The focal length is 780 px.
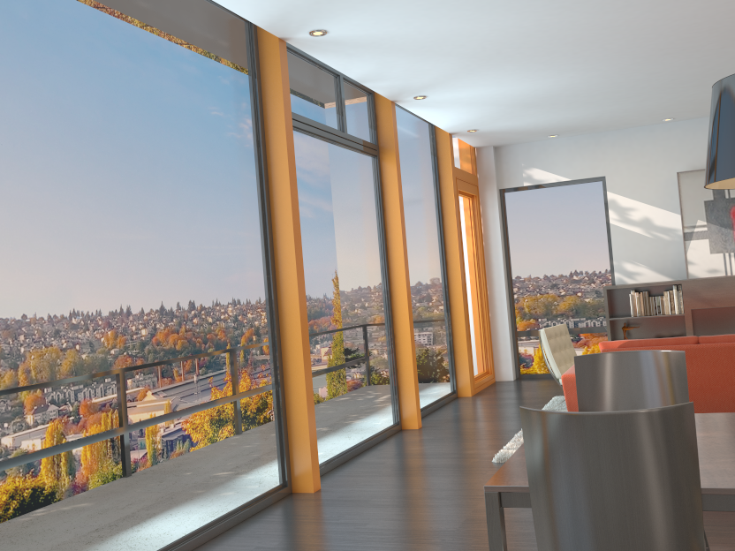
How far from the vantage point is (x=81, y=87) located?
3895 mm

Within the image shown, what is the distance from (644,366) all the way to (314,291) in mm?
3082

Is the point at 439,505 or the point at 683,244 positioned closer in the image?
the point at 439,505

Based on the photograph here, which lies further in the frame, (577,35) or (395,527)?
(577,35)

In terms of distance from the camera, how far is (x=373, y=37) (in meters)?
5.58

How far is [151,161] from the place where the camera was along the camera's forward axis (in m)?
4.36

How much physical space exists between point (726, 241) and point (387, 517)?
6.44m

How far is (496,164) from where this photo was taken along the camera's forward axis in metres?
10.5

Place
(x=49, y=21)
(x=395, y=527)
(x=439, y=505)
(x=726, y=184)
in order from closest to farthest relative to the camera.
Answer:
(x=726, y=184)
(x=49, y=21)
(x=395, y=527)
(x=439, y=505)

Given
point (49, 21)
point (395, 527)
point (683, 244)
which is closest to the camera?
point (49, 21)

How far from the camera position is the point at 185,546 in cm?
431

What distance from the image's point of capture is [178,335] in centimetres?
446

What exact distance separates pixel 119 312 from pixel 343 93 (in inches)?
137

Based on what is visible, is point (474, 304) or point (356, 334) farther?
point (474, 304)

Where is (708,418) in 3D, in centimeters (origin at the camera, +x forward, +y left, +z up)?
(312, -138, -58)

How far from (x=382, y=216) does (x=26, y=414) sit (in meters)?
4.51

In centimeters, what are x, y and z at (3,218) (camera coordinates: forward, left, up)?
(340, 155, 24)

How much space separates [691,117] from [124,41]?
7495 millimetres

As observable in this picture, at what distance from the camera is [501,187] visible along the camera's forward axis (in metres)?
10.5

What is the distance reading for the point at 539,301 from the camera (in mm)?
10415

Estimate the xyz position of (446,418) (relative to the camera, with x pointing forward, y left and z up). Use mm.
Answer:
(7846, -793, -1436)

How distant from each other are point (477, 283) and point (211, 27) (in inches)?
239

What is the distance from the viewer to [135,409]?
4.08 meters
